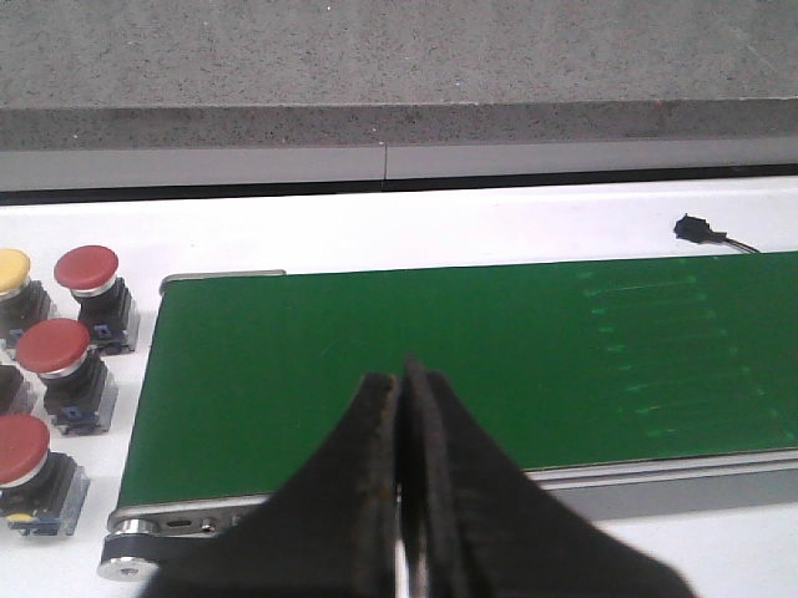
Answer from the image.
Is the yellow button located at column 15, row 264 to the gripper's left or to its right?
left

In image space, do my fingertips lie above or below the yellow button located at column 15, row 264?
below

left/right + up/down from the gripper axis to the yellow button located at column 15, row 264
left: 24.0 cm / down: 6.1 cm

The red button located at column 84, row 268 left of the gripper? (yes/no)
yes

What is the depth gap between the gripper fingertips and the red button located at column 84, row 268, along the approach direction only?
27.7 cm

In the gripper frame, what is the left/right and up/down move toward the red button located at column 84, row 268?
left: 19.7 cm / down: 6.3 cm

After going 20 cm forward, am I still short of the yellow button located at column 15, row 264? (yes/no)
yes

